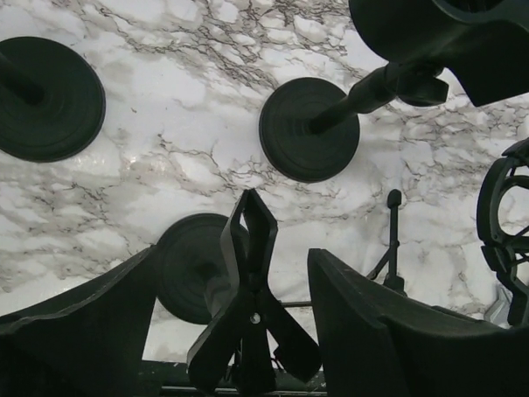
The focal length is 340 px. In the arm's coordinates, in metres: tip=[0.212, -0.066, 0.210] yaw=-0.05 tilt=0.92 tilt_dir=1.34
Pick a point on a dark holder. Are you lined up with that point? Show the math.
Dark holder: at (38, 96)
Going straight down, the gripper lands at: (199, 238)
Error right in the picture ≈ -0.138 m
Error up in the picture ≈ 0.123 m
Picture right, in the arm's axes = (cos(yaw), sin(yaw)) = (cos(-0.05), sin(-0.05)) = (0.999, -0.050)
Picture up, in the arm's axes = (-sin(yaw), cos(yaw)) = (0.050, 0.999)
Move = error right × picture right + error up × picture up = -0.138 × (0.999, -0.050) + 0.123 × (0.050, 0.999) = (-0.132, 0.130) m
Goal = tip + move = (0.212, -0.066) + (-0.132, 0.130) = (0.080, 0.064) m
Length of the move = √((-0.132)² + 0.130²) = 0.185 m
Lined up (within 0.02 m)? 0.185 ≥ 0.02, so no
